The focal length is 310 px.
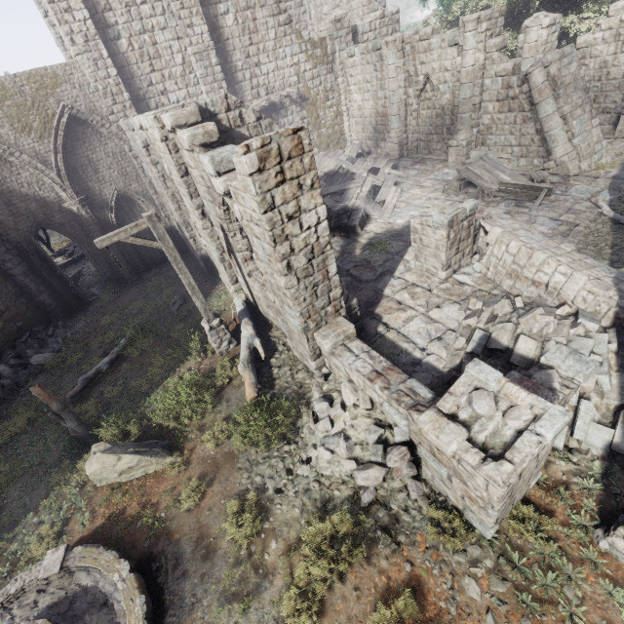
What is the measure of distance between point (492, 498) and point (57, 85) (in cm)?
2087

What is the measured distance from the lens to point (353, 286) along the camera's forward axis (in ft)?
35.2

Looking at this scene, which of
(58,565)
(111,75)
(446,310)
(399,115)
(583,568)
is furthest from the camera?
(399,115)

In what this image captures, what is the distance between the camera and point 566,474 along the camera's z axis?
5293 millimetres

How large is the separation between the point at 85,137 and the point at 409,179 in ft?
54.1

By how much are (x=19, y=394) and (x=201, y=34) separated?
18522mm

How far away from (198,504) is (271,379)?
3.33 meters

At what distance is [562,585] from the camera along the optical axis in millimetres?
4352

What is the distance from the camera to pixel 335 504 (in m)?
5.81

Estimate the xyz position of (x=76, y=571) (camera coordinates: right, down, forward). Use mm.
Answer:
(-4366, 4818, 5785)

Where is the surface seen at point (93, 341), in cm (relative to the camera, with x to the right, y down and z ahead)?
(-963, 131, 1373)

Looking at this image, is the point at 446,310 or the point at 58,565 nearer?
the point at 58,565

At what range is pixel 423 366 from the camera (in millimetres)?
7574

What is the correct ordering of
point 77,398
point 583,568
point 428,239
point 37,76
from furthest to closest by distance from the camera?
point 37,76
point 77,398
point 428,239
point 583,568

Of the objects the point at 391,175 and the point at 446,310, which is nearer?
the point at 446,310

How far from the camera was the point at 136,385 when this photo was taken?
10180 millimetres

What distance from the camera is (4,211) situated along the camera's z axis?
1431 cm

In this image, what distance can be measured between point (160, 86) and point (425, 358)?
18.6 meters

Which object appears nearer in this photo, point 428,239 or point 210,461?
point 210,461

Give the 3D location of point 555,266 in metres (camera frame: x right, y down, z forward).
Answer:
(5.79, -1.08, 7.43)

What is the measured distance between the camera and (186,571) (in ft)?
18.5

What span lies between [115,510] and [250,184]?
7.50m

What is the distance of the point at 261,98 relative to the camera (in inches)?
742
